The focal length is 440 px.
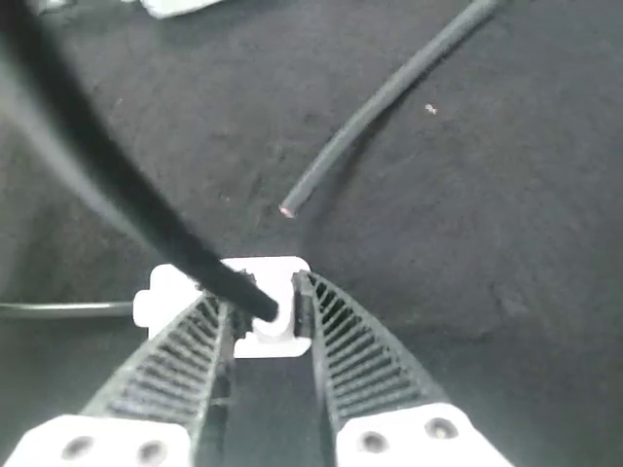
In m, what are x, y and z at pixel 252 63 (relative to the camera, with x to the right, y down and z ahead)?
(-0.018, -0.056, 0.152)

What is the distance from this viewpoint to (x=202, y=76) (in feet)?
0.505

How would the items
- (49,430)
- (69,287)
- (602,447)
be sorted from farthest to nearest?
(69,287), (602,447), (49,430)

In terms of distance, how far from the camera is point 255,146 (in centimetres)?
14.9

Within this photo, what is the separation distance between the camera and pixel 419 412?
79 millimetres

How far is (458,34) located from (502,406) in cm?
11.7

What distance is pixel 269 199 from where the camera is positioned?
0.146 meters

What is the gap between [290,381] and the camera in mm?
140

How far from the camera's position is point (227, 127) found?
5.93 inches

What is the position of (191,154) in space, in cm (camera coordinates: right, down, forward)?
(-3.9, -2.5, 15.1)

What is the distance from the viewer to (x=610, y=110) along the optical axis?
136mm

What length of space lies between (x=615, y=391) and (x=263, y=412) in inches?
4.14

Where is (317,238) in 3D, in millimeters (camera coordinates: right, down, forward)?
(4, 4, 143)

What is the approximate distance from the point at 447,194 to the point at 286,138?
5.5 cm

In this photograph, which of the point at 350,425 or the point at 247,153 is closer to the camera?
the point at 350,425

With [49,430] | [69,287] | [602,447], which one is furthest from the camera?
[69,287]

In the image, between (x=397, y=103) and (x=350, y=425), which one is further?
(x=397, y=103)

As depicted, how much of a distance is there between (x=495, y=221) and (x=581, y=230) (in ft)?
0.081

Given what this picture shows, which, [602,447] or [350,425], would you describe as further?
[602,447]

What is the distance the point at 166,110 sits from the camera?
0.506 feet

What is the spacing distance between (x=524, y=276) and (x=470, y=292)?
16mm

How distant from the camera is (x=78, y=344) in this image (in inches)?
5.88

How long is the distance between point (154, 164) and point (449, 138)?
3.89 inches
